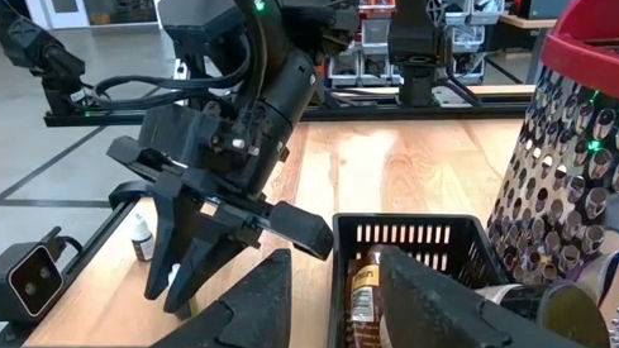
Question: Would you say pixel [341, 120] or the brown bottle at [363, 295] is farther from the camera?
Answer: Pixel [341, 120].

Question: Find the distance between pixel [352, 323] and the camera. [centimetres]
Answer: 26.8 cm.

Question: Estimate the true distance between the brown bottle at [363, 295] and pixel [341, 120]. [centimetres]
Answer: 44.0 cm.

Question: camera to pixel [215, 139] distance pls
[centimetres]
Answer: 23.7 cm.

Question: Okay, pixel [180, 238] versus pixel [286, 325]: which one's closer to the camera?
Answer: Pixel [286, 325].

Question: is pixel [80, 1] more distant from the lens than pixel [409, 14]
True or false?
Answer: True.

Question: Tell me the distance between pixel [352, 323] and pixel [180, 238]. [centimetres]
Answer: 13.2 cm.

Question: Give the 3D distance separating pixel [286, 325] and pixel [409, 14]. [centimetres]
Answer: 57.3 cm.

